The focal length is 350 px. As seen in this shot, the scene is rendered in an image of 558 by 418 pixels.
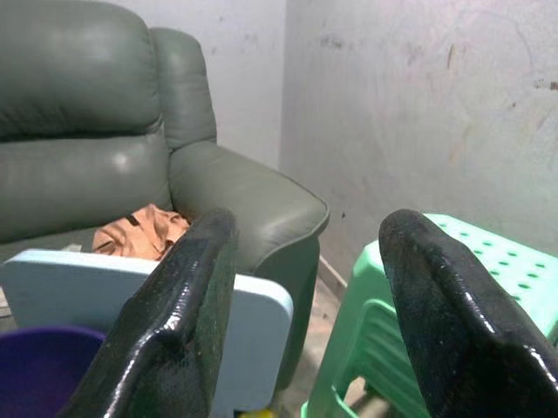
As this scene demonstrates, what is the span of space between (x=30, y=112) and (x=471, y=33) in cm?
102.5

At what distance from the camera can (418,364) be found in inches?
2.98

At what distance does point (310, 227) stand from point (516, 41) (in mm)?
502

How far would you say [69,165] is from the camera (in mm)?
907

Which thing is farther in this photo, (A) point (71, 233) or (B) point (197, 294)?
(A) point (71, 233)

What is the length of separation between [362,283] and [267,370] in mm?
213

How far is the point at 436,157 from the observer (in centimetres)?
80.8

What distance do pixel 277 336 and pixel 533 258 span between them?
0.425 metres

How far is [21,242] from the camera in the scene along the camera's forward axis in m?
0.866

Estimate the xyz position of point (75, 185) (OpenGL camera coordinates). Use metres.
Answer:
(-0.523, 0.053, -0.901)

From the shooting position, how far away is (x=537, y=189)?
634 millimetres

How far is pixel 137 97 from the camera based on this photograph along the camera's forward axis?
3.145 feet

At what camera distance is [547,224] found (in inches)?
24.63

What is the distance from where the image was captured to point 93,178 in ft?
3.007

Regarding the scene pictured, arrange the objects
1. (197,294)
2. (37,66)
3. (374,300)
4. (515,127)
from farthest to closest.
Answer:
(37,66) → (515,127) → (374,300) → (197,294)

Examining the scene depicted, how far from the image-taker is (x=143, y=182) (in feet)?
3.164

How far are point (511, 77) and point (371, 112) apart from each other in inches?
14.51

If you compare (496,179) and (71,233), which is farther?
(71,233)

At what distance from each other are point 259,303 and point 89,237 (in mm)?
674

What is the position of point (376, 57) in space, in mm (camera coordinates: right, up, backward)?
(256, 392, -931)

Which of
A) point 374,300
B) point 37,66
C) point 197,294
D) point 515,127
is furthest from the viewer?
point 37,66

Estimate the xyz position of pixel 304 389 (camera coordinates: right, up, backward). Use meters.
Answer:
(0.071, -0.512, -0.978)

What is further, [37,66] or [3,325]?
[37,66]
